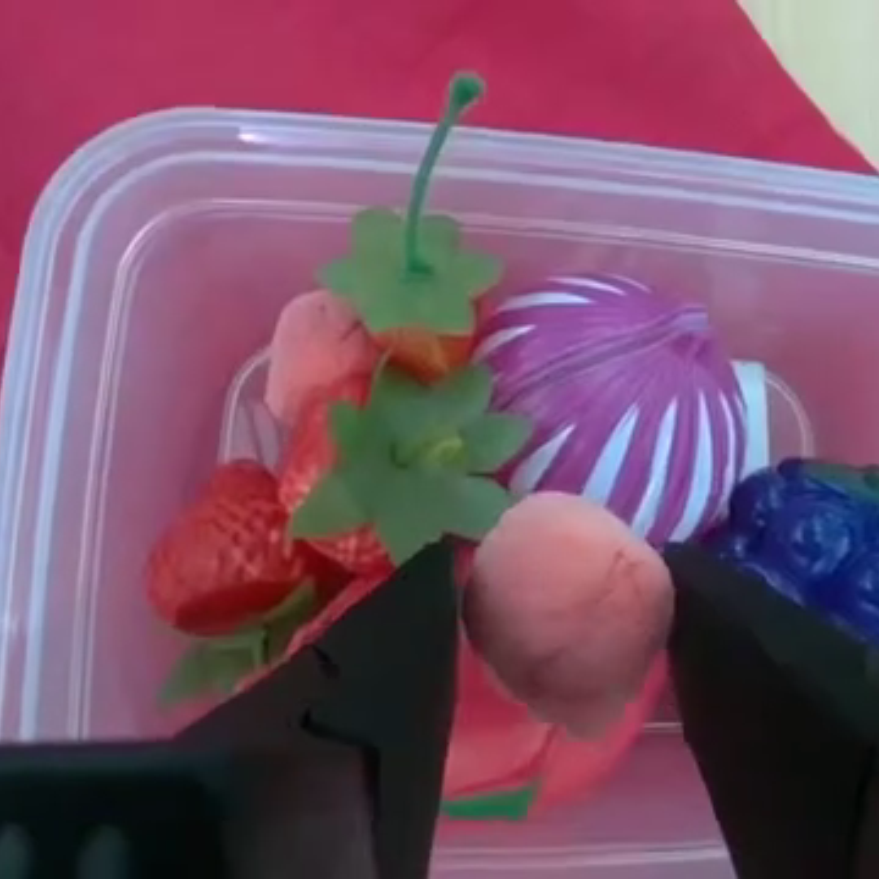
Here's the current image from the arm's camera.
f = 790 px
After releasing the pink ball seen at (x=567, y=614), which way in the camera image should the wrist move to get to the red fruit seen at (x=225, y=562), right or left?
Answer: left
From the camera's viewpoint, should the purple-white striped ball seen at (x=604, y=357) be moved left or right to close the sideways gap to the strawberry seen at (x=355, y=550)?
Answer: left
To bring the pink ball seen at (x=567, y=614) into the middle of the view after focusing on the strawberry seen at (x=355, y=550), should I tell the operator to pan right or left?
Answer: right
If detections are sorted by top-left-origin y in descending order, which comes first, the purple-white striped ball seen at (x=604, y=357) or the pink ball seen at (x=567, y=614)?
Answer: the pink ball
